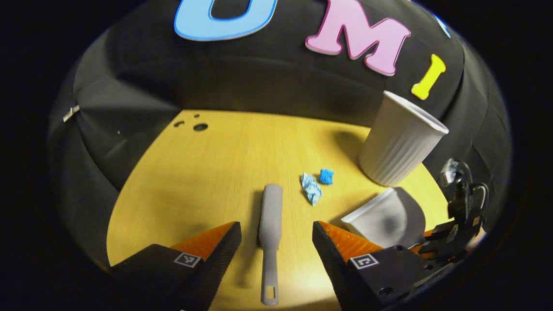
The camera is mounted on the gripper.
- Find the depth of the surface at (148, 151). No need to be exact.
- Around 34 centimetres.
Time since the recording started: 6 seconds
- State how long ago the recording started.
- The recording started 6 seconds ago.
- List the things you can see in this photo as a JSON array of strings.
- ["yellow wooden table", "white ribbed bin", "grey dustpan", "grey brush", "crumpled blue scraps", "black gripper fingers with orange parts", "black backdrop", "colourful letters"]
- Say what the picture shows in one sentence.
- A gripper is over a yellow wooden table holding a grey brush, a dustpan, a white bin and some crumpled blue scraps, with colourful letters on a black backdrop behind.
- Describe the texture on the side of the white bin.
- Vertical ribs
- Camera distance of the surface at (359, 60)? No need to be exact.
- Around 33 centimetres.
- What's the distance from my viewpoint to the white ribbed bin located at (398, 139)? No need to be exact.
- Around 28 centimetres.
